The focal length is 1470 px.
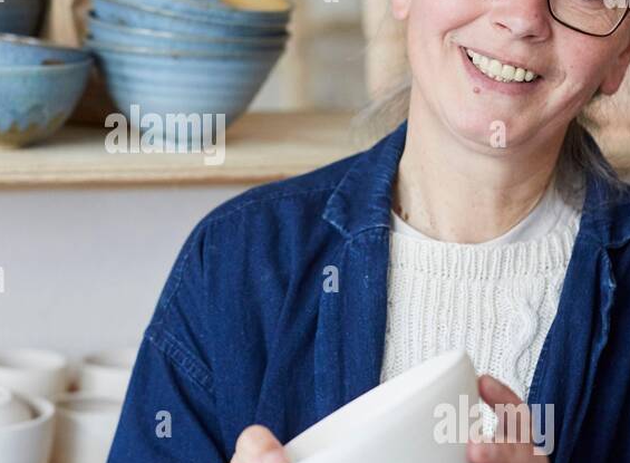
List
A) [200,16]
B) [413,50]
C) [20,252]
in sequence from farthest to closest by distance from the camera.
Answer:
[20,252] → [200,16] → [413,50]

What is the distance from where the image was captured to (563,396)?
2.29ft

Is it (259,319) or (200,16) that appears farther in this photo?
(200,16)

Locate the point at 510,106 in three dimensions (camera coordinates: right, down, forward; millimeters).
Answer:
(87, -56, 671)

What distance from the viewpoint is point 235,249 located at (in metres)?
0.71

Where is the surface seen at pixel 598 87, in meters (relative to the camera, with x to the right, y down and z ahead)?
(0.13, -0.07, 0.71)

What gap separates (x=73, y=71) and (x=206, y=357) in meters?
0.32

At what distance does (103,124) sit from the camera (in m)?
1.04

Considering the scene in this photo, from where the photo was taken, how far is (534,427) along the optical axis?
684mm

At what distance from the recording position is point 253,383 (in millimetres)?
694

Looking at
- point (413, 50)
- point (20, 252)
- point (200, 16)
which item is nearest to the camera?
point (413, 50)

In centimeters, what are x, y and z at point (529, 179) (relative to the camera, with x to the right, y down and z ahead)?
(10, -3, 73)

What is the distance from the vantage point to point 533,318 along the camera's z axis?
0.72 meters

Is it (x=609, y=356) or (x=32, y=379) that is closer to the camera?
(x=609, y=356)

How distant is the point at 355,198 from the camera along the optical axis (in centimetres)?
72

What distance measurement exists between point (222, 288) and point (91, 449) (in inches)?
16.2

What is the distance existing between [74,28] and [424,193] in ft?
1.21

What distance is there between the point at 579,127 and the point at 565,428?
16 centimetres

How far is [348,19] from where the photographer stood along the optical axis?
1219 millimetres

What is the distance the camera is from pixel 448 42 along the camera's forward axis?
67cm

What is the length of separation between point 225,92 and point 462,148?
1.08 ft

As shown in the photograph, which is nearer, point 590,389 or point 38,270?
point 590,389

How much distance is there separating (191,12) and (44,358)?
0.34m
